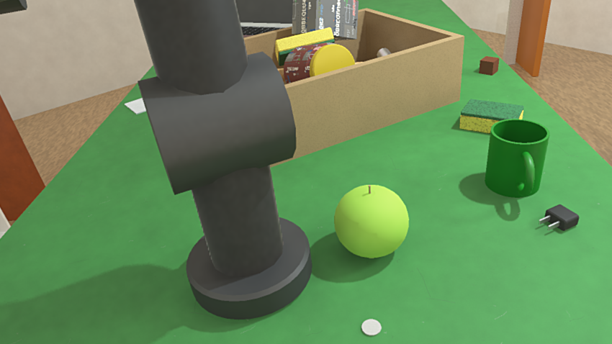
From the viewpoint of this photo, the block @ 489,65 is 927 millimetres away.
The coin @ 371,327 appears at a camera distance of 447 millimetres.
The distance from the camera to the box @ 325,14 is 867 millimetres.
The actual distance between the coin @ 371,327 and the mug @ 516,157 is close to 283 millimetres.
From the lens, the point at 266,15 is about 1391 millimetres away.
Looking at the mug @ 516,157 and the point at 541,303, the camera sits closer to the point at 541,303.
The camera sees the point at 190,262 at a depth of 505 millimetres.
